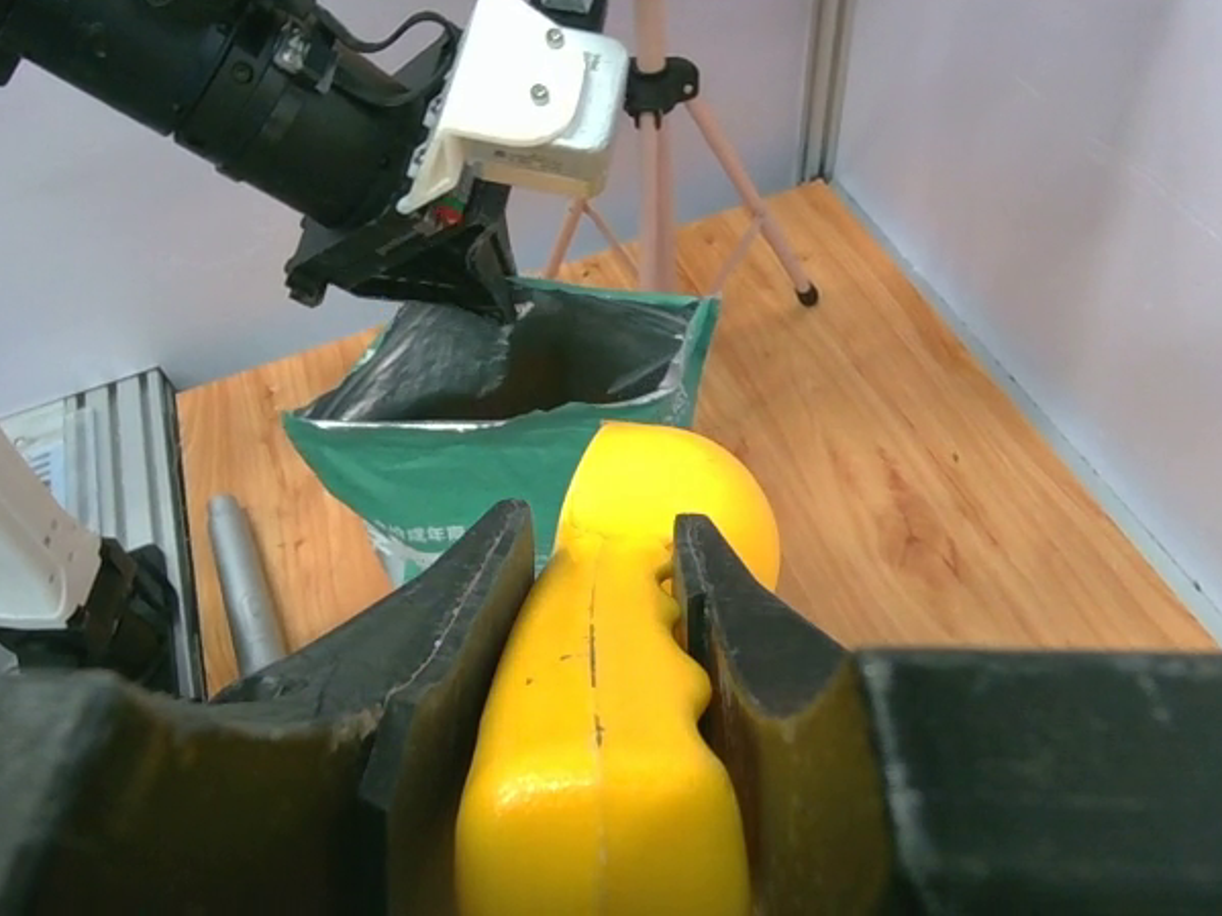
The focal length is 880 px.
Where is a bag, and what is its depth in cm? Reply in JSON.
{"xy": [455, 425], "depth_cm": 34.3}
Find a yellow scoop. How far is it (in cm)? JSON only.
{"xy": [598, 815], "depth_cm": 6.5}
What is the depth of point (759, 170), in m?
0.980
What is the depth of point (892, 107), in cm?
83.4
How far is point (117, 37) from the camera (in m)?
0.243
